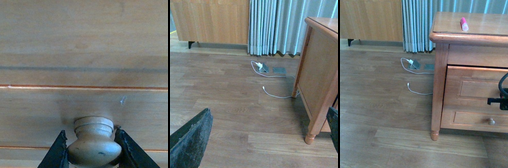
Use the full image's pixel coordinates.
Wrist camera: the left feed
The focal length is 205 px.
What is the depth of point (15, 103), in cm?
7.8
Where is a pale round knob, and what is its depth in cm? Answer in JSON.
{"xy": [94, 148], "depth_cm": 7.9}
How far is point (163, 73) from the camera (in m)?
0.062
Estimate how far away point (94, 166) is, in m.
0.082
